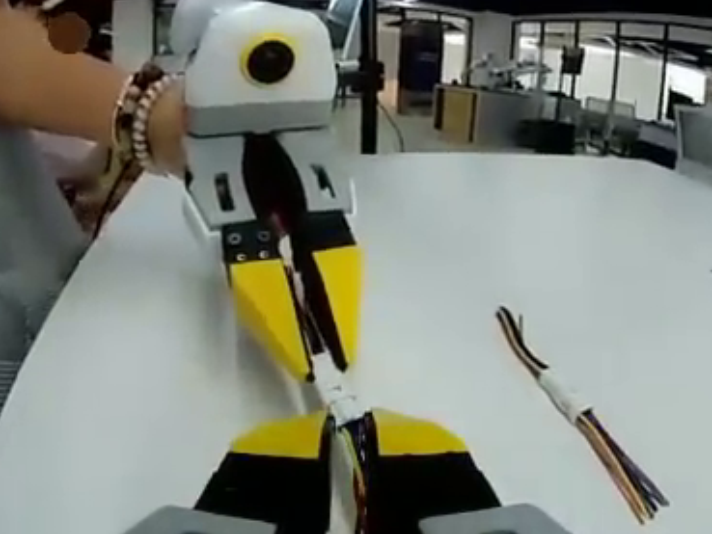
distance pixel [95, 367] to the connector located at [338, 398] (centimetres):
14.8
depth to the connector located at [338, 398] (centimetres):
13.8
pixel [599, 226] z-depth (centimetres):
41.4
pixel [292, 322] observed depth (centimetres):
14.7
